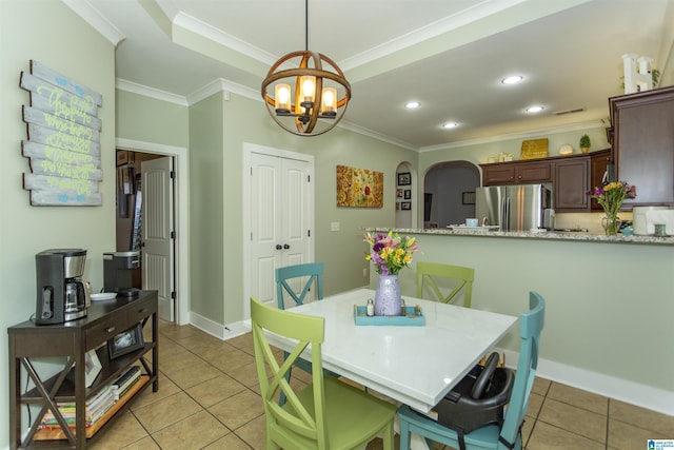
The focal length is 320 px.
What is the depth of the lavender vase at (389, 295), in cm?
174.9
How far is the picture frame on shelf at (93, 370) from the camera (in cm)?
189.6
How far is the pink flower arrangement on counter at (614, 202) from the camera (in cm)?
230.1
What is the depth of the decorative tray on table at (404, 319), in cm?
167.7
